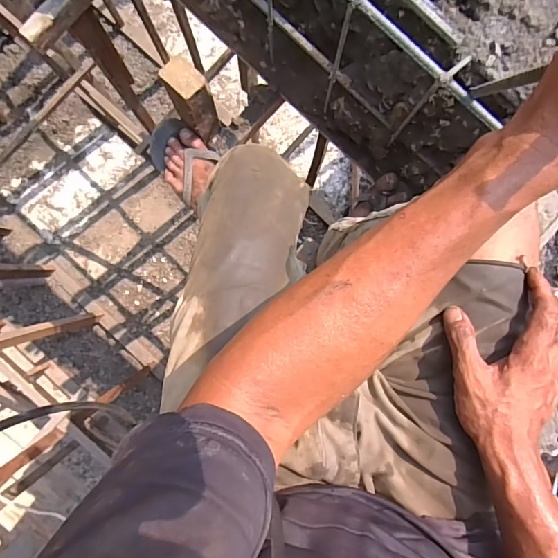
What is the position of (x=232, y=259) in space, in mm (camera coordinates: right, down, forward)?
(-48, -20, 430)

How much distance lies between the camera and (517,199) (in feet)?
0.787

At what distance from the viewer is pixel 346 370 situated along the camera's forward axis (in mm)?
266

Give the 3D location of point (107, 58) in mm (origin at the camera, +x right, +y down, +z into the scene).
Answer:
(-478, -615, 1176)

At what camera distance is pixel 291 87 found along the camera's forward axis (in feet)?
2.861

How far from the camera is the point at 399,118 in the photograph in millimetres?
696

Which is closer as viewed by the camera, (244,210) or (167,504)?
(167,504)

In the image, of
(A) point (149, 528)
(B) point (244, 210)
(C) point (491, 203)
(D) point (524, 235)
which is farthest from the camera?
(B) point (244, 210)

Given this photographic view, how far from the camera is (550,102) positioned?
23.3cm

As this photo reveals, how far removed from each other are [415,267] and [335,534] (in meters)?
0.204

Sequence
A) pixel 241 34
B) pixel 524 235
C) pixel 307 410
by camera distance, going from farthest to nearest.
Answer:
pixel 241 34 > pixel 524 235 > pixel 307 410

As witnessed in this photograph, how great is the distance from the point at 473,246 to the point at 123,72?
1.318 metres

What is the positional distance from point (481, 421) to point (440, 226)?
0.201 meters

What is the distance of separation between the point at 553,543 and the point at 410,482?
4.36 inches

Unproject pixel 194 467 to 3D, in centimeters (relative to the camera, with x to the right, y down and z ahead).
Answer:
(-4.1, 9.3, 20.8)

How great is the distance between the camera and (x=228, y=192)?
46.6cm

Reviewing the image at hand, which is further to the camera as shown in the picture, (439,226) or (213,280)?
(213,280)

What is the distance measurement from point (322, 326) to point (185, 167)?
26.49 inches

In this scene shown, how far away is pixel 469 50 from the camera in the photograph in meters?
0.539

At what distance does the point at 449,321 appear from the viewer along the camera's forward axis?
38.8 centimetres

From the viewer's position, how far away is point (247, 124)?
0.898 m

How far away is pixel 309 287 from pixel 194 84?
0.543 m

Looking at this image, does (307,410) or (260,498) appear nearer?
(260,498)
